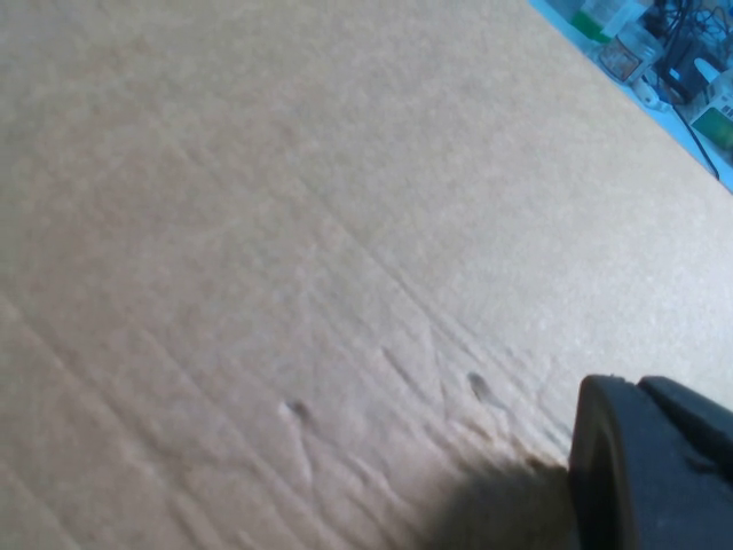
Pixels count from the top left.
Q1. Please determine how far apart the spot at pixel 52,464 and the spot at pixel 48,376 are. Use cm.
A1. 1.3 centimeters

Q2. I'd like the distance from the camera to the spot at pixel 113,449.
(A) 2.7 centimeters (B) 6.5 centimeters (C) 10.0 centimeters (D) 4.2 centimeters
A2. C

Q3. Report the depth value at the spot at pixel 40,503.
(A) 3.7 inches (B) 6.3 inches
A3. A

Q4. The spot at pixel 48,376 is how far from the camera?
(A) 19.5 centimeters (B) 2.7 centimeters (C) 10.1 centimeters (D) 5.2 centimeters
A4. C

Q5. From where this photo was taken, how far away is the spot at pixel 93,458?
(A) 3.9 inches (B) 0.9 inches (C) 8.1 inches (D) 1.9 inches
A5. A

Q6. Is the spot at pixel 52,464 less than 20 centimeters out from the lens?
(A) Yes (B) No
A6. A

